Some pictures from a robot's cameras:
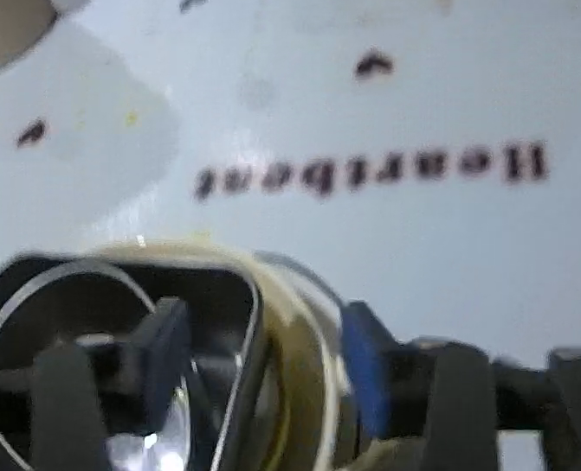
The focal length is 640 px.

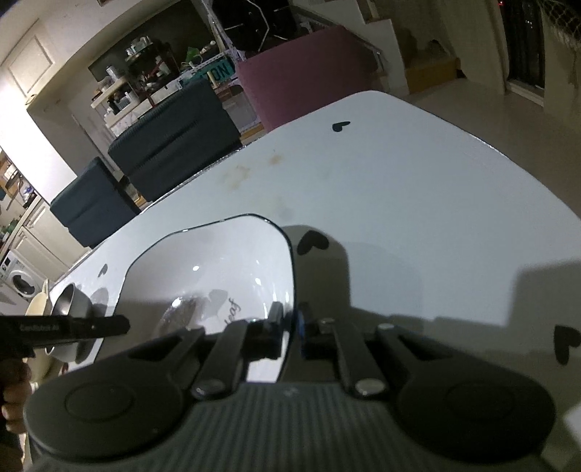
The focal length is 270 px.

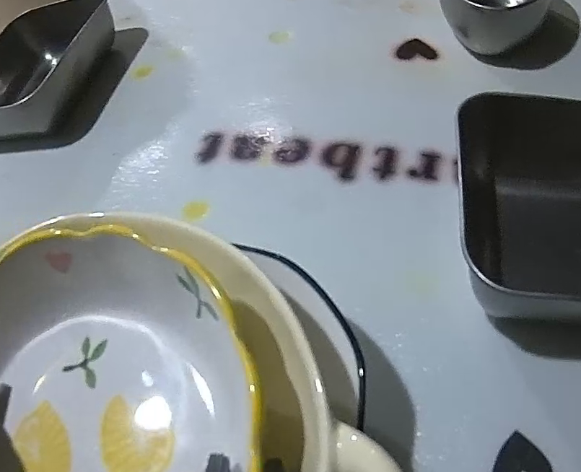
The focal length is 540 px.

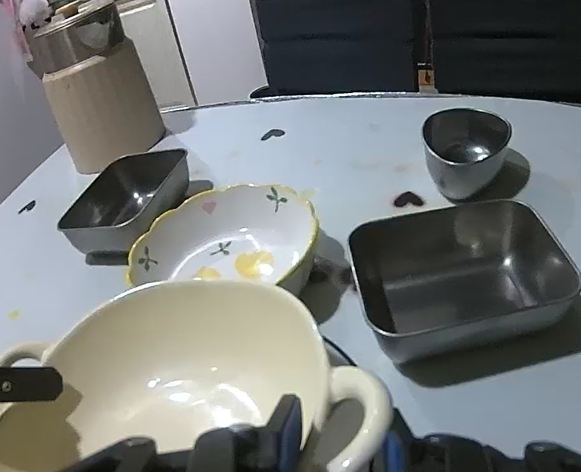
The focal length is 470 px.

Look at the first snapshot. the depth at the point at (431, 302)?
11.9 in
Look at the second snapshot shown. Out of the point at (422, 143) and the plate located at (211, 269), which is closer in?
the plate located at (211, 269)
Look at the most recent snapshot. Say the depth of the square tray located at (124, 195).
22.2 in
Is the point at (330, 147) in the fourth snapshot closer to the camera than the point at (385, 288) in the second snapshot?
no
